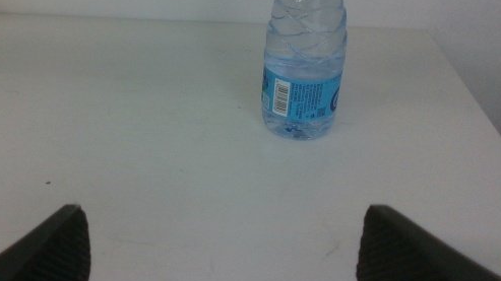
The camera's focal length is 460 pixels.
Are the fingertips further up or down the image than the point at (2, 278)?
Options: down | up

up

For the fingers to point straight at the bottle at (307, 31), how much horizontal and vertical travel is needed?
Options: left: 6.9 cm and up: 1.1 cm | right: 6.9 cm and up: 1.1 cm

right: 6.9 cm and up: 1.1 cm

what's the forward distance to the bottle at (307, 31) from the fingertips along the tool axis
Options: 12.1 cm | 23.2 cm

23.2 cm

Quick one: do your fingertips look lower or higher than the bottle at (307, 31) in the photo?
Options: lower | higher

lower

